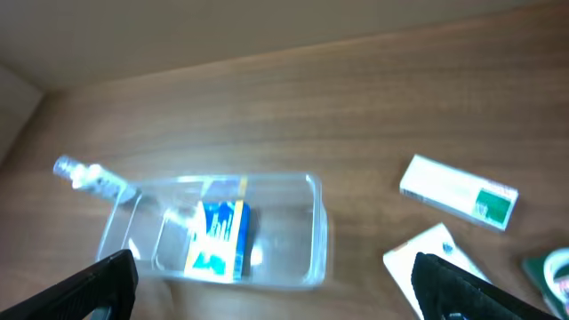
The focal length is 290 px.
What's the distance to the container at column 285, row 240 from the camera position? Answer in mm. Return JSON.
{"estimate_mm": 423}
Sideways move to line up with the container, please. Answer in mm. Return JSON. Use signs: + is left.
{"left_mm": -4}
